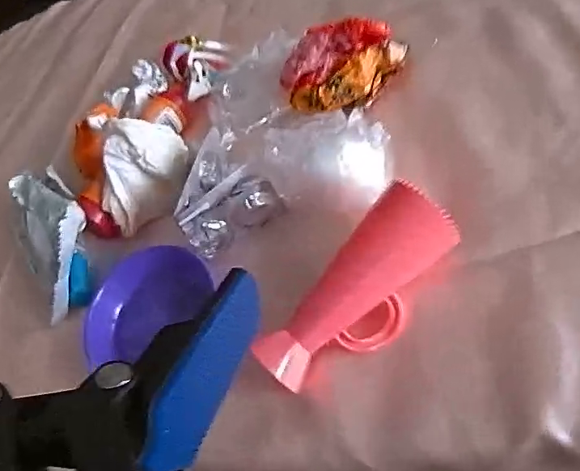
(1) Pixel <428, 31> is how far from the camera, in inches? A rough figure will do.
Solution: Around 11 in.
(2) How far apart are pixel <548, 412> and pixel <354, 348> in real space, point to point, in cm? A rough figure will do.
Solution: Around 8 cm.
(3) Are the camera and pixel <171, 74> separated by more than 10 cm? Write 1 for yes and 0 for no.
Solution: 1
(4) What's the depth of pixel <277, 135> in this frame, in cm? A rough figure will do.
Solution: Around 22 cm.
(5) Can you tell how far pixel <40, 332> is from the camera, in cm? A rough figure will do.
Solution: Around 26 cm.
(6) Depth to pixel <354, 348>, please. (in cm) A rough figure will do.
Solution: Around 19 cm.
